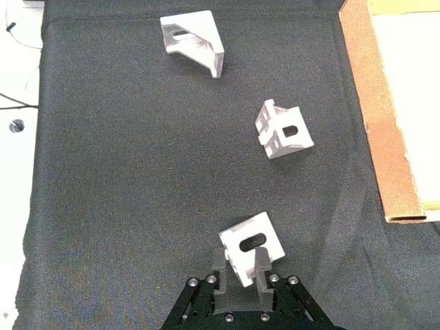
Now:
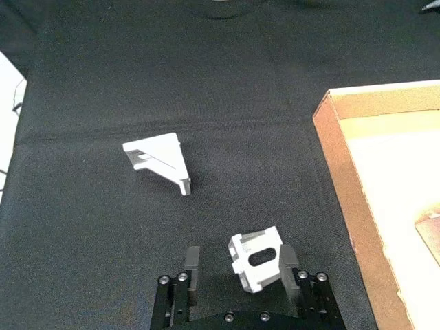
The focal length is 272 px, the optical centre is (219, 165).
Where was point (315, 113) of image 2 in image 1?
[343, 7]
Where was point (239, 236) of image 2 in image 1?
[271, 102]
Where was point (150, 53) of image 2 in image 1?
out of view
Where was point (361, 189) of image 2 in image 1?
[382, 71]
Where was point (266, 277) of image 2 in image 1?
[289, 144]
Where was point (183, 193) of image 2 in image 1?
[214, 76]
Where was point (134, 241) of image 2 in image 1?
[169, 115]
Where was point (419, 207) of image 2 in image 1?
[428, 100]
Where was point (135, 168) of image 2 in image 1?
[168, 50]
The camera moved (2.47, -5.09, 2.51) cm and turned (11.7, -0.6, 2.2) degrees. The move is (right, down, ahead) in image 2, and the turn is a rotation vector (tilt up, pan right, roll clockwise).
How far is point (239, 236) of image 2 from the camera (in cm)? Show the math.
In image 1: (271, 102)
Lens distortion: small
Without the rotation = (271, 102) rotated by (-11.7, 0.6, -2.2) degrees = (271, 157)
Shift in y = 157 - 236 = -79 px
Pixels from centre = 157 - 165 = -8 px
Depth = (focal length · move down - pixels from centre · move ahead) / shift = (272 · (-5.09) - (-8) · 2.51) / (-79) = (-1384.48 - (-20.08)) / (-79) = -1364.4 / (-79) = 17.3 cm
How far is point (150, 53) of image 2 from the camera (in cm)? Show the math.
In image 1: out of view, so can't triangulate
Depth ≈ 27.7 cm
